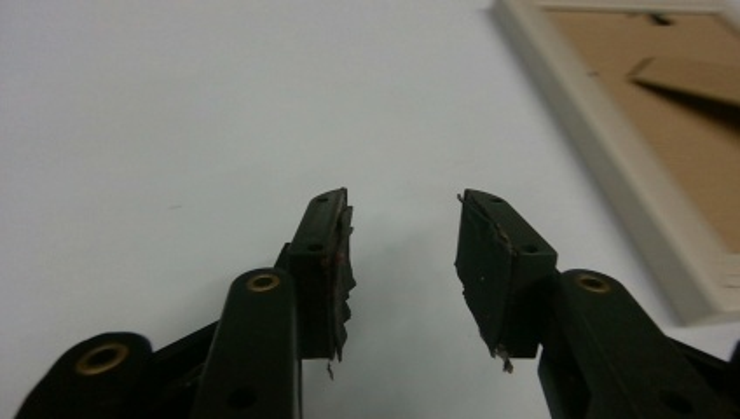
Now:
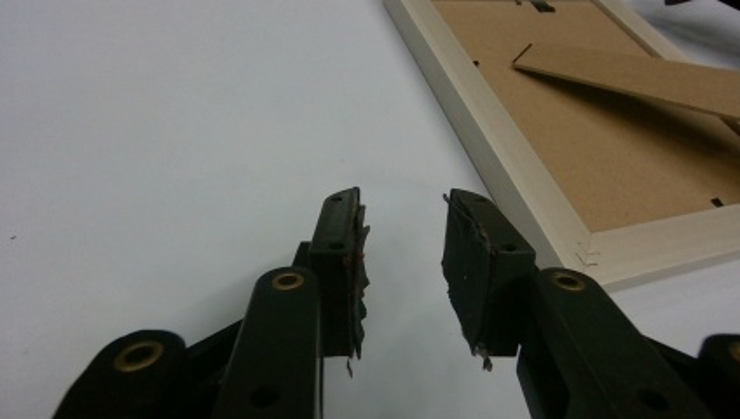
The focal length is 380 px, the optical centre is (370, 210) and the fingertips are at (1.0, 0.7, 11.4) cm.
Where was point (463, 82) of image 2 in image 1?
[578, 93]
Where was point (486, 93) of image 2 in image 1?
[602, 105]
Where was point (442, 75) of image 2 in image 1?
[556, 85]
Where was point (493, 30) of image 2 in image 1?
[606, 42]
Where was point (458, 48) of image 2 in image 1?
[572, 58]
